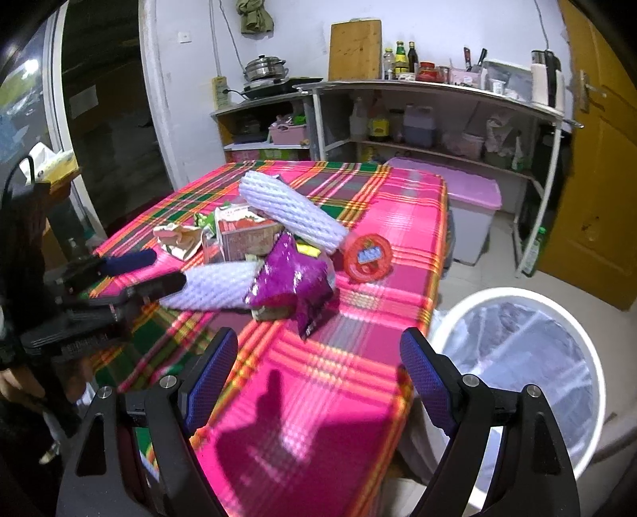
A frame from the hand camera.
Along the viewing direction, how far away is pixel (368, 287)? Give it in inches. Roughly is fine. It's 9 inches away.
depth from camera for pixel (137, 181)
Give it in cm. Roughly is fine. Around 237 centimeters.
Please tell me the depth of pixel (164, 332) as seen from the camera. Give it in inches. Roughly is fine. Looks like 8 inches.
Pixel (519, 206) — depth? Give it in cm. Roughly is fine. About 97 centimeters.
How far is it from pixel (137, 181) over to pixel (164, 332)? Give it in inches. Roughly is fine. The distance is about 129 inches.
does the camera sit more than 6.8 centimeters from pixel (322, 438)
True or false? True
